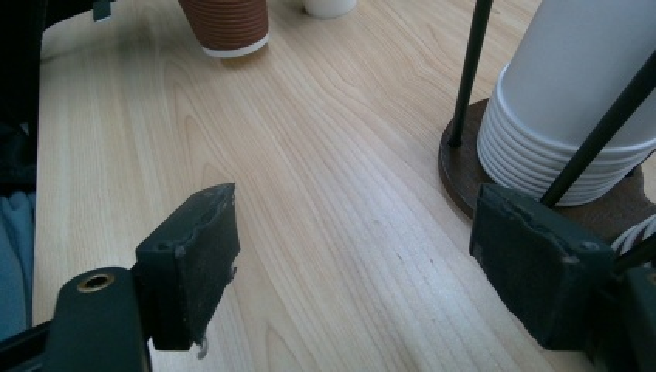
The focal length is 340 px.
Which sits closer to the camera, the spot at (638, 135) or the spot at (574, 216), in this frame?
The spot at (638, 135)
From where the camera is, is the spot at (399, 241) the more distant one compared to the spot at (381, 16)? Answer yes or no.
No
how far is it the spot at (638, 135) to the spot at (574, 216)
Give it in cm. A rough figure will do.
5 centimetres
How far does the camera sit from the spot at (34, 281)? Give it in cm. A rough figure will do.
21 centimetres
depth check: the spot at (274, 312) beyond the spot at (90, 161)? Answer yes or no.
No
